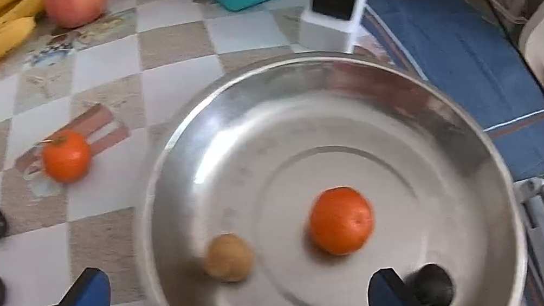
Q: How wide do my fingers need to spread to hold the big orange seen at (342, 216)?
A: 3.6 centimetres
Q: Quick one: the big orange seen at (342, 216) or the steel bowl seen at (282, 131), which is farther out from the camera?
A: the steel bowl
